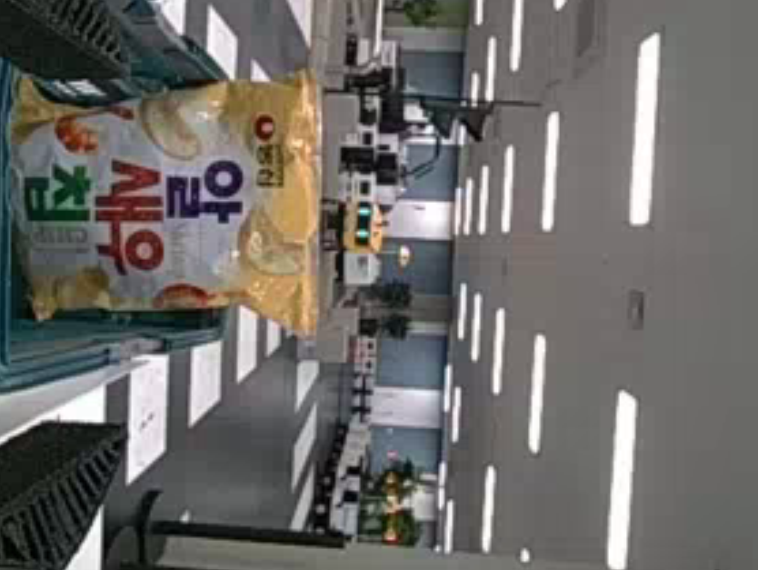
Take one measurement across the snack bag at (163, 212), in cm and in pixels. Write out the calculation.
True size ~ 15.0 cm
Opposite edges: (163, 94), (163, 306)
Apparent size = 306 - 94 = 212 px
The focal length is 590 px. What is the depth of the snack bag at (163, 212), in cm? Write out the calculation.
Depth = focal length * true size / apparent size = 590 * 15.0 / 212 = 41.7 cm
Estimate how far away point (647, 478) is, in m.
3.654
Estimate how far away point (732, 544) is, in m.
2.742
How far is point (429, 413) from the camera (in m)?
13.047
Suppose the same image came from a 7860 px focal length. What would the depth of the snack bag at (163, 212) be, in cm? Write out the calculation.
Depth = focal length * true size / apparent size = 7860 * 15.0 / 212 = 556.1 cm
